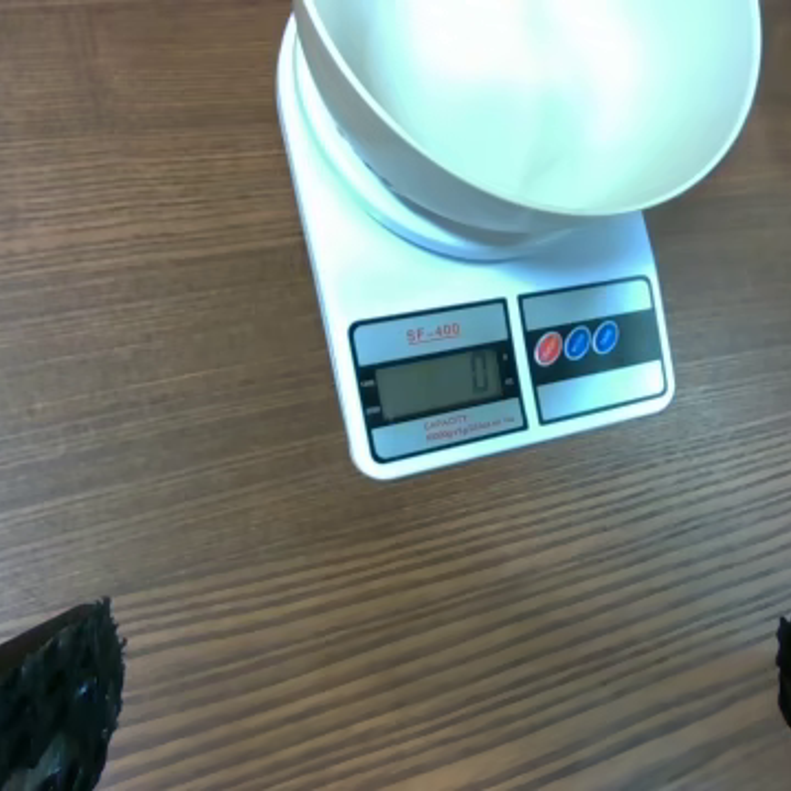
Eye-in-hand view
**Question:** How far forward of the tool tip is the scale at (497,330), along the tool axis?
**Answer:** 20.5 centimetres

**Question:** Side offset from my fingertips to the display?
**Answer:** 1.6 centimetres to the left

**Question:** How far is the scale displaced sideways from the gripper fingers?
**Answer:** 1.3 centimetres to the right

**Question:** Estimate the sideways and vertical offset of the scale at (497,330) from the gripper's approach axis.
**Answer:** 1.3 centimetres to the right and 3.2 centimetres down

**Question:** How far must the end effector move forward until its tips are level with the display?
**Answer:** 18.4 centimetres

